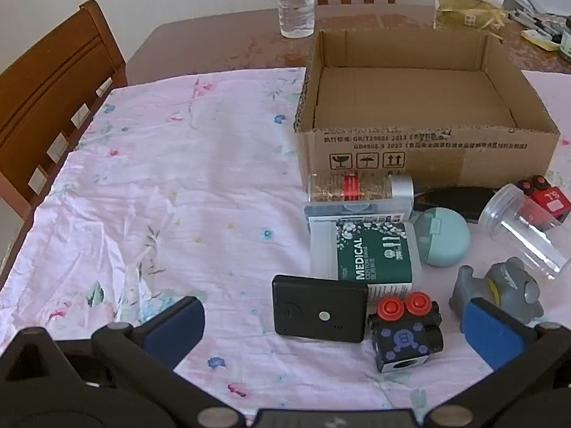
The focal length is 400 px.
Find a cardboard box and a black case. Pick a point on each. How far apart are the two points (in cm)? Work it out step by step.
Cardboard box: at (441, 109), depth ≈ 46.6 cm
Black case: at (302, 299), depth ≈ 27.2 cm
Offset in the image plane ≈ 24.0 cm
Depth offset = 46.6 - 27.2 = 19.4 cm
Total distance = sqrt(offset in the image plane^2 + depth offset^2) = sqrt(24.0^2 + 19.4^2) = 30.9 cm
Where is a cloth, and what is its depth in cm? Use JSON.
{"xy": [177, 196], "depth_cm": 39.0}
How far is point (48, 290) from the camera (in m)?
0.312
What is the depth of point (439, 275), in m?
0.324
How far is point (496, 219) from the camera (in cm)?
31.8
